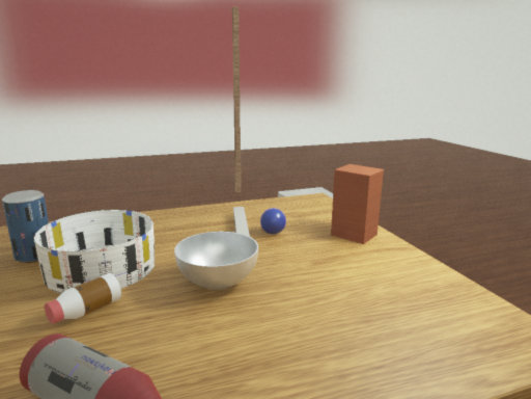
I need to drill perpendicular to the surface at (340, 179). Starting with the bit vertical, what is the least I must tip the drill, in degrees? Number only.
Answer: 90
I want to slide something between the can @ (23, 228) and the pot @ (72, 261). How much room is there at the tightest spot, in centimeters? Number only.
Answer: 2.5
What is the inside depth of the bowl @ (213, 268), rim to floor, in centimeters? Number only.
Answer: 5.9
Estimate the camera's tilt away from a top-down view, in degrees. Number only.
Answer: 72
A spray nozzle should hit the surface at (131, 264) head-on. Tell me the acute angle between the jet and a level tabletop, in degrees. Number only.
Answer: 2
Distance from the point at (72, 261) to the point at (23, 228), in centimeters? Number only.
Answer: 17.4
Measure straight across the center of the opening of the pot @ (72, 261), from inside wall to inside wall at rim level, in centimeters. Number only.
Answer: 18.8
